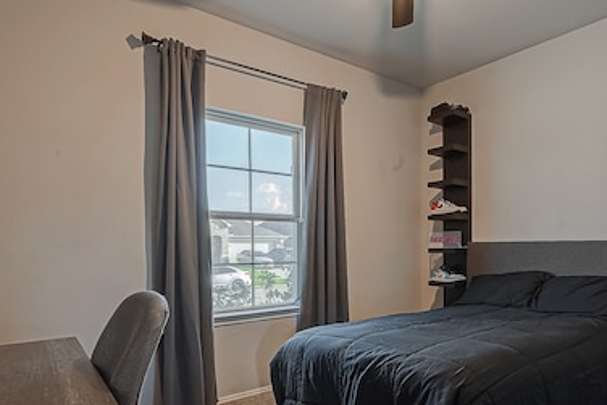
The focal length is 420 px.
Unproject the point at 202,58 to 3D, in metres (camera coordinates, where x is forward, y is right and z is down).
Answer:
(3.10, -0.65, -0.94)

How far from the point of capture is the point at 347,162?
3.82 m

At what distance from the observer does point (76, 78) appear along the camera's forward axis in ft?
9.16

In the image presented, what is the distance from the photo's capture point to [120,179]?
2845 mm

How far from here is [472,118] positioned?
3.89 meters

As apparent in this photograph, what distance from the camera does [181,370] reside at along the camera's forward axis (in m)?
2.78

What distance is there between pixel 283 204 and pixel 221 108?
860 millimetres

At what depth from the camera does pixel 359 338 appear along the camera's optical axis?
6.78ft

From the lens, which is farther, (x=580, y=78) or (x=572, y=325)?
(x=580, y=78)

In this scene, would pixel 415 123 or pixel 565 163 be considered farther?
pixel 415 123

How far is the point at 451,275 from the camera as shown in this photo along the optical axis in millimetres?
3666

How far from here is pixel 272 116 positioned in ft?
11.3

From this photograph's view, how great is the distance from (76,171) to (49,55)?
0.66 meters

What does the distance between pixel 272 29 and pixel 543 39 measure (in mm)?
2134

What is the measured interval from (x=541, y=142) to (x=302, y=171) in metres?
1.97

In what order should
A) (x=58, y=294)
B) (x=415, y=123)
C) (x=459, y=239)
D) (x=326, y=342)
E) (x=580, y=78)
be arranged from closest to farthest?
(x=326, y=342), (x=58, y=294), (x=580, y=78), (x=459, y=239), (x=415, y=123)

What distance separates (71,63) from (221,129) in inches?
37.8

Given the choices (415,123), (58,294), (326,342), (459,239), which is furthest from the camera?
(415,123)

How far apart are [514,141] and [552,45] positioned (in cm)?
76

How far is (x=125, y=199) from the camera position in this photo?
2846 mm

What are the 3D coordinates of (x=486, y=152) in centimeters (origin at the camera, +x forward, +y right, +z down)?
(372, 168, -44)

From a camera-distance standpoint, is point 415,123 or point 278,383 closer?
point 278,383

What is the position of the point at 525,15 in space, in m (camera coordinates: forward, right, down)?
(3.02, 1.60, -1.32)
